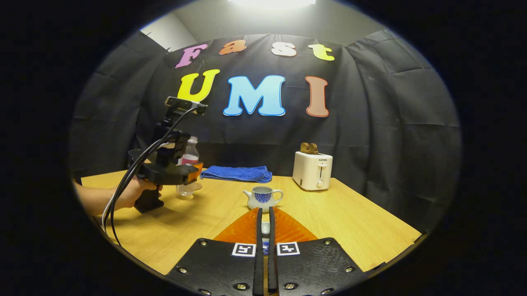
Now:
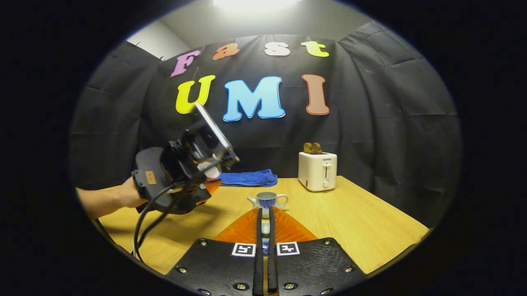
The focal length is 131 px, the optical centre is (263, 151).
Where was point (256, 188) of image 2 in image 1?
[251, 183]
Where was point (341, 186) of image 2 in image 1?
[335, 188]
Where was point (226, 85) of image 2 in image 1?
[230, 80]
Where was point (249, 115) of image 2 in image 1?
[250, 111]
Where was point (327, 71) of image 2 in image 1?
[331, 74]
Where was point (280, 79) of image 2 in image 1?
[283, 78]
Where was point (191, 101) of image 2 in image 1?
[193, 93]
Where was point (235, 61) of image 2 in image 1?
[241, 58]
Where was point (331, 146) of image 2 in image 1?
[327, 148]
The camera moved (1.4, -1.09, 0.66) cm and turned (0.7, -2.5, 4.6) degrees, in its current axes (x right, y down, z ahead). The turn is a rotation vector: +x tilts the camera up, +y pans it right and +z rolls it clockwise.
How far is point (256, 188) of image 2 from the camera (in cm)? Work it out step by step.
Same point in image 1: (251, 183)
Lens distortion: too large to triangulate
Estimated depth ≈ 56.5 cm
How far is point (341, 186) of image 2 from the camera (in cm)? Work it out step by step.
Same point in image 1: (335, 188)
Lens distortion: too large to triangulate
Estimated depth ≈ 49.4 cm
